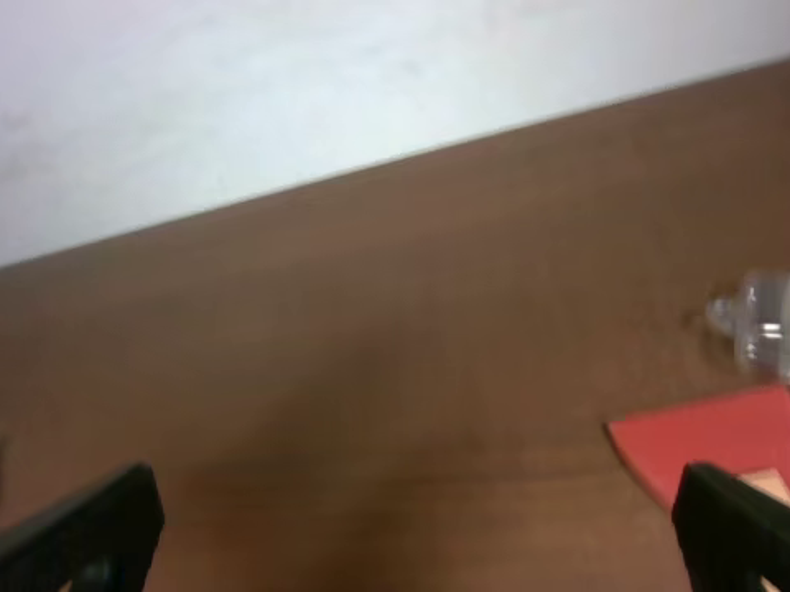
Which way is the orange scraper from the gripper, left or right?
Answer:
The orange scraper? right.
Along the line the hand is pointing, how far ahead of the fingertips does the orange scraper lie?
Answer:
154 mm from the fingertips.
